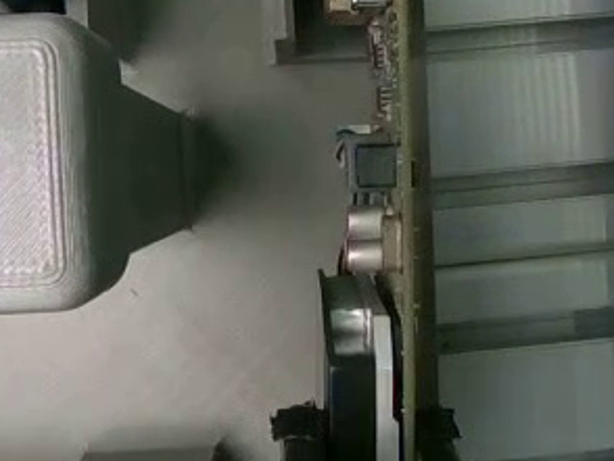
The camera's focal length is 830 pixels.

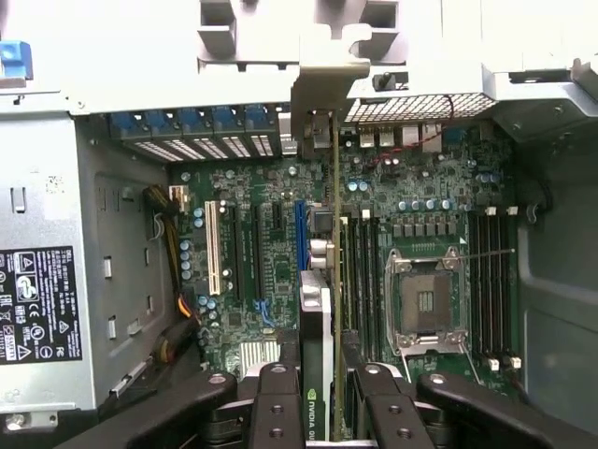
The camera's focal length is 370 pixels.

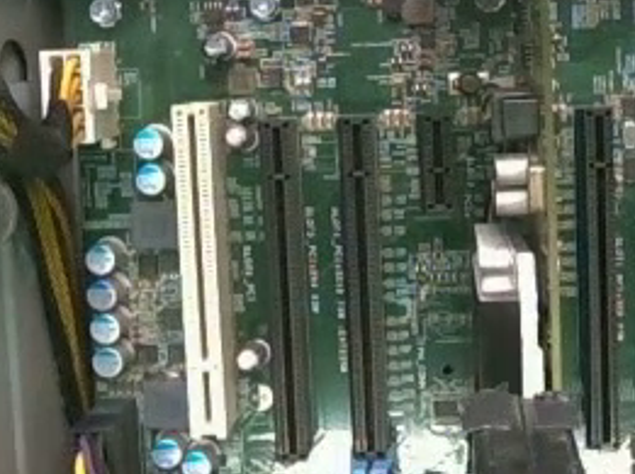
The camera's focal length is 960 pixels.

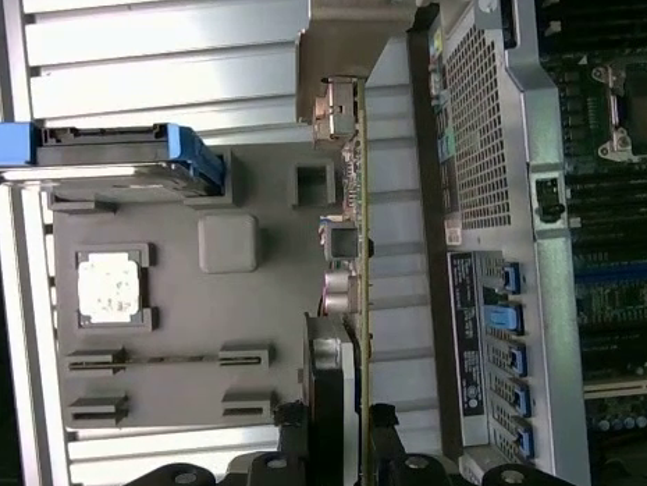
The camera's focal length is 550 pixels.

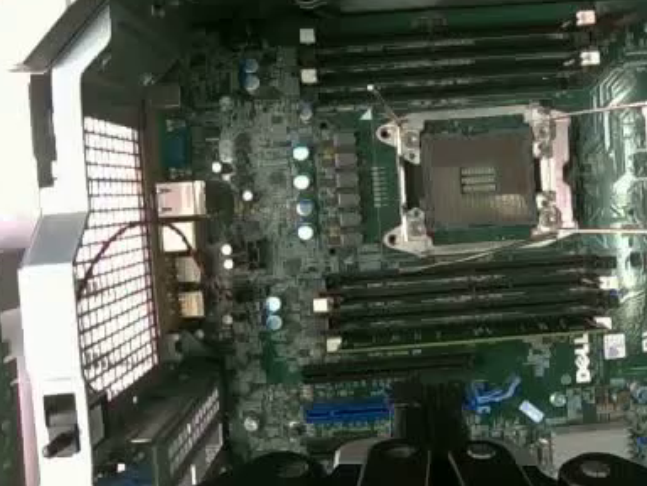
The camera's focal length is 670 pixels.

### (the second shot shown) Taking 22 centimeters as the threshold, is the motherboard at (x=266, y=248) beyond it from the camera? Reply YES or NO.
YES

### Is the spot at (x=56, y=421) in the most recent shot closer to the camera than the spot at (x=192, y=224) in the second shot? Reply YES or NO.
YES

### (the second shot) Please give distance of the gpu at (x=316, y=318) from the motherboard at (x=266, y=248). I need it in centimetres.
22 centimeters

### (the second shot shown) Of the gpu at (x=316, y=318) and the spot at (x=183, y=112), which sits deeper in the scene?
The spot at (x=183, y=112)

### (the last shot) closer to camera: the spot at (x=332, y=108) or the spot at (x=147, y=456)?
The spot at (x=147, y=456)

